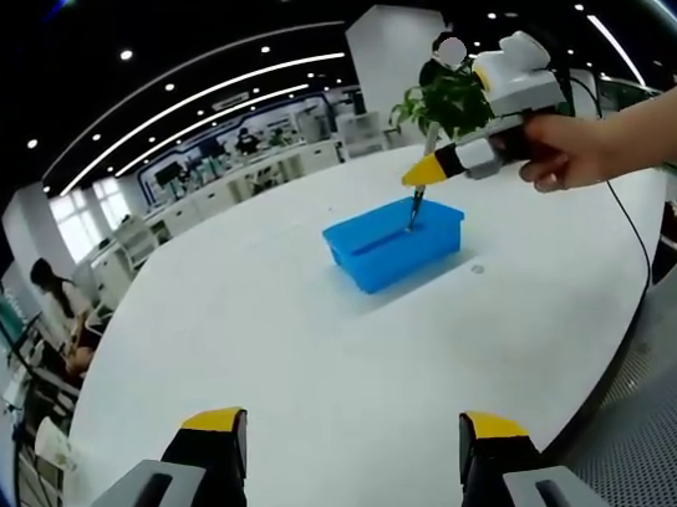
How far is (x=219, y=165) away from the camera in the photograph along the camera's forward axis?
16.095 ft

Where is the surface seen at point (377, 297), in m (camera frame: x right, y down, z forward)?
(0.046, 0.052, 0.305)

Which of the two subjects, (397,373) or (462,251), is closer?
(397,373)

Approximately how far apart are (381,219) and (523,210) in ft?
0.895

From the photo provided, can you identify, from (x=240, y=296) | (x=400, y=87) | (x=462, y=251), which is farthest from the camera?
(x=400, y=87)

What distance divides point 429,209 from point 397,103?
10.718 feet

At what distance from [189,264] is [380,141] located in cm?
261.0

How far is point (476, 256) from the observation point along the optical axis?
318mm

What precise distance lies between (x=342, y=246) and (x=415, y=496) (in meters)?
0.332

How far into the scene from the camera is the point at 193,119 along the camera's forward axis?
443.5 cm

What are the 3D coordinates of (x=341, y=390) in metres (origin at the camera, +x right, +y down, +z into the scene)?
(0.002, 0.120, 0.209)

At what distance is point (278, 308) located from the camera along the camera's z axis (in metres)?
0.341

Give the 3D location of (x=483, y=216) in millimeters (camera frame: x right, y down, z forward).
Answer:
(250, -70, 407)

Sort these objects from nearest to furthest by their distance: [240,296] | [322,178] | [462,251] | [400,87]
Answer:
[462,251] → [240,296] → [322,178] → [400,87]

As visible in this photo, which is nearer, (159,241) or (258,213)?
(258,213)

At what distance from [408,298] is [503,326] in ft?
0.365

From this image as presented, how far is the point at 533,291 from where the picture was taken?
0.234 metres

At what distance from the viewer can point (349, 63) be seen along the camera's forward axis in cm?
468.5

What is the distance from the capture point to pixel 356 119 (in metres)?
2.623

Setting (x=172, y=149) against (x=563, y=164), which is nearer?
(x=563, y=164)

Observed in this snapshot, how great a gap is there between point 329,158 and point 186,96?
133.37 inches

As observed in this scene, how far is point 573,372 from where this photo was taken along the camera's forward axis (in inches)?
5.49

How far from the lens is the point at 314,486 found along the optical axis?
0.445ft
